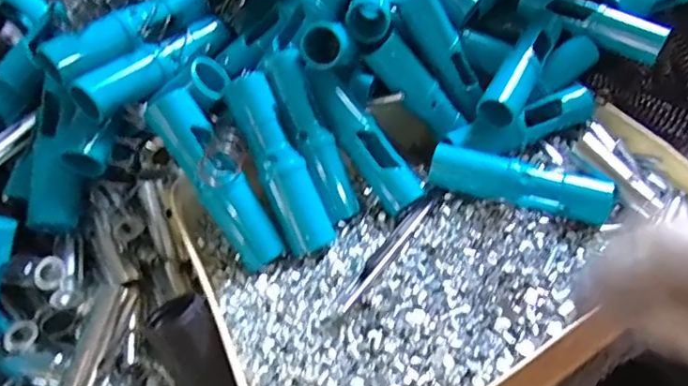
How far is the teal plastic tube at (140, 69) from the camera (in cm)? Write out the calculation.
Endpoints: (78, 105), (228, 31)
Real size ≈ 11.6 cm
Size in the image = sqrt((228 - 78)^2 + (105 - 31)^2) = 167 px
Focal length ≈ 540 px
Depth = focal length * real size / size in the image = 540 * 11.6 / 167 = 37.5 cm
